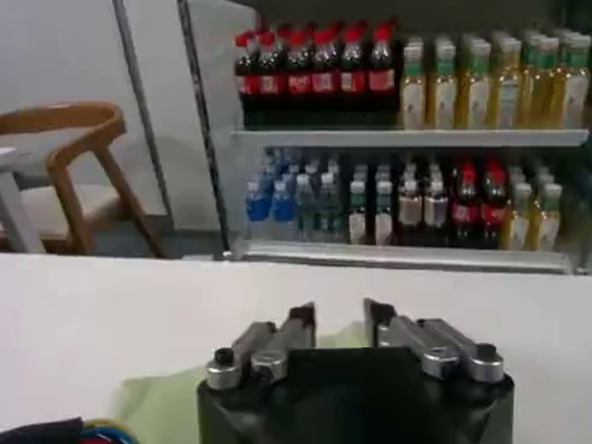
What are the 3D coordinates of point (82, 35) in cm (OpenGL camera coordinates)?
(-88.0, 77.1, -174.5)

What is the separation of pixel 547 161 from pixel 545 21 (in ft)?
1.339

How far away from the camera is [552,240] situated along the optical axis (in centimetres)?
99.8

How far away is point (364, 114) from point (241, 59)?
342 mm

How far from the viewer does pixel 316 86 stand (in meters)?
1.007

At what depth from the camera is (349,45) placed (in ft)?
3.167

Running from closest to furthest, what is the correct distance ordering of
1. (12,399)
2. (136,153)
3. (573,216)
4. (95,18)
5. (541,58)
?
1. (12,399)
2. (541,58)
3. (573,216)
4. (95,18)
5. (136,153)

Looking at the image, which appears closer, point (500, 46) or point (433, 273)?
point (433, 273)

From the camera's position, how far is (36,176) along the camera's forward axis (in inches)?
86.31

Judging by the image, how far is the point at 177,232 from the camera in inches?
81.98

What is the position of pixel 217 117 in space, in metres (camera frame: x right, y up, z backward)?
(-0.200, 0.268, -1.058)

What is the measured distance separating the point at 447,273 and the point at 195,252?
1714mm

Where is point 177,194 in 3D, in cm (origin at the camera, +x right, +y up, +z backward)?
(-56.1, 12.9, -197.3)

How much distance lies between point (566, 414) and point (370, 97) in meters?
0.900

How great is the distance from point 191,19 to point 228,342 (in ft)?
2.817

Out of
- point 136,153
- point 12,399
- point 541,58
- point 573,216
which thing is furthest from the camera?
point 136,153

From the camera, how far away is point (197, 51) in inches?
37.42

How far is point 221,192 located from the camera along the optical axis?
1.086m

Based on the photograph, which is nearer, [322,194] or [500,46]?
[500,46]

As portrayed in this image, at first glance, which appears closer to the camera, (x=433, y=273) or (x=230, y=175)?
(x=433, y=273)

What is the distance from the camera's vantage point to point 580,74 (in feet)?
2.783

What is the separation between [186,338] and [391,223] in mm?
880

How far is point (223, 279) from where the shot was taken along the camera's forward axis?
1.173ft
